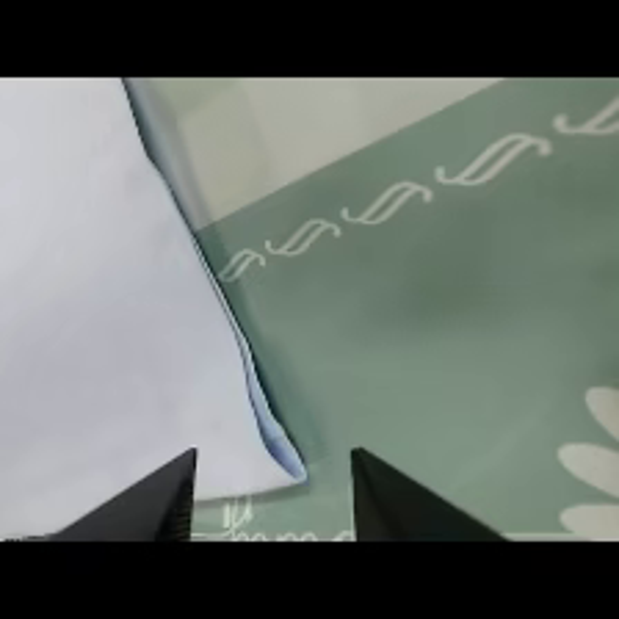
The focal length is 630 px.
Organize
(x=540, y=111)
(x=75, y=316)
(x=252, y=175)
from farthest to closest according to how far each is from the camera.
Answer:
(x=75, y=316) > (x=252, y=175) > (x=540, y=111)

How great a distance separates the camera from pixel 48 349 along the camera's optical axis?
1.177 ft

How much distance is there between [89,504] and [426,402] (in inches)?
9.77

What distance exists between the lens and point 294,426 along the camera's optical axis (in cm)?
26.5

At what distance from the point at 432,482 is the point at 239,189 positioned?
13.0 centimetres

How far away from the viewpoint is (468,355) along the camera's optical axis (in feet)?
0.673

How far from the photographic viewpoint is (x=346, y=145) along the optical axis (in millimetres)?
205

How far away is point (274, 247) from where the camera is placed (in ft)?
0.782

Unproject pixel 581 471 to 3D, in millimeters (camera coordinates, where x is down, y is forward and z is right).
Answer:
(39, 195, 96)

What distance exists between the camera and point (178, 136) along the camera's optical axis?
24.9 centimetres

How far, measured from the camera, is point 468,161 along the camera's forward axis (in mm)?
184

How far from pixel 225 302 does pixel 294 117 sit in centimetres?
8.2

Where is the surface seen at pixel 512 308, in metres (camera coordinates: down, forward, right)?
(-0.011, 0.191, 0.073)

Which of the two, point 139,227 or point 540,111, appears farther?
point 139,227

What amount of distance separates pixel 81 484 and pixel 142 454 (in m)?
0.072

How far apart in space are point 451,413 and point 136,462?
0.189 meters

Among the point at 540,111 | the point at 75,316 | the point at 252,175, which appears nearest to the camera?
the point at 540,111

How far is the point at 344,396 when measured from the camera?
243mm

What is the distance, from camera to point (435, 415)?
22.1 cm

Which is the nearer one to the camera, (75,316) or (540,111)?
(540,111)

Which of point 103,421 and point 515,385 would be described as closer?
point 515,385

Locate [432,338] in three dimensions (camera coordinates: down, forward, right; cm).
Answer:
(-0.2, 21.1, 5.5)

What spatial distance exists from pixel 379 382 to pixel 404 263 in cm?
4.7
